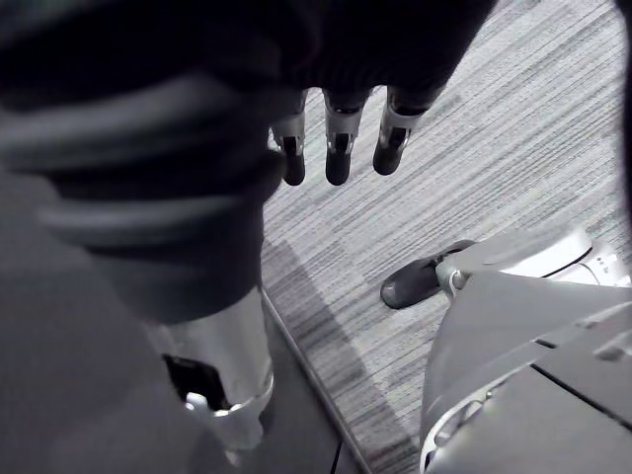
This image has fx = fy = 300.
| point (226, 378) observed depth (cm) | 7.4 |
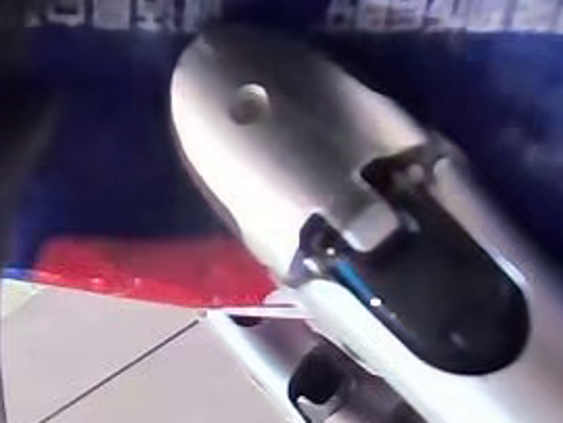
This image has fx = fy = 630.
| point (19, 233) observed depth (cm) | 9.2 |
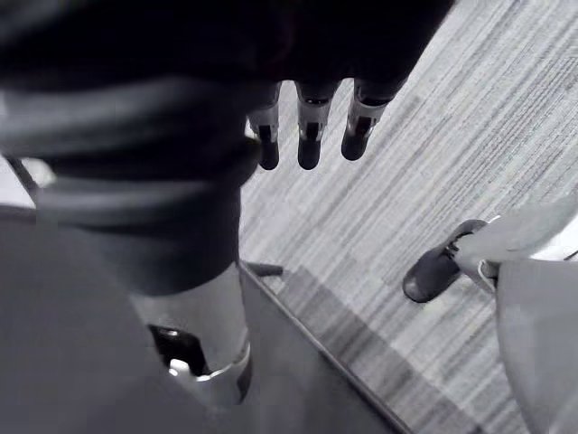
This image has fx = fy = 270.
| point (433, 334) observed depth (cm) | 55.4 |
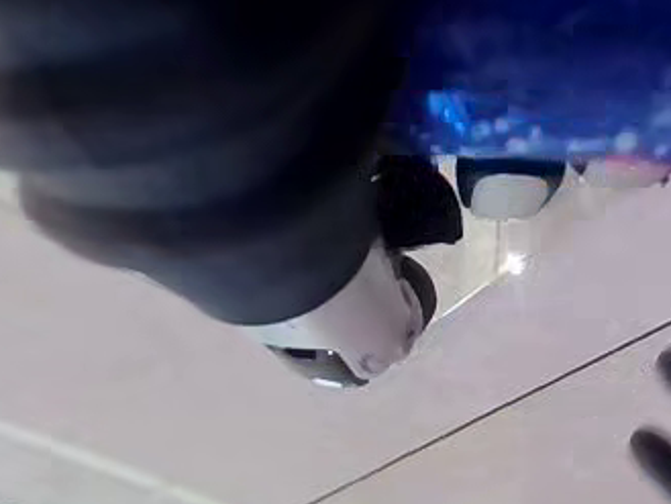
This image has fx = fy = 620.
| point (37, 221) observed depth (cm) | 8.4 |
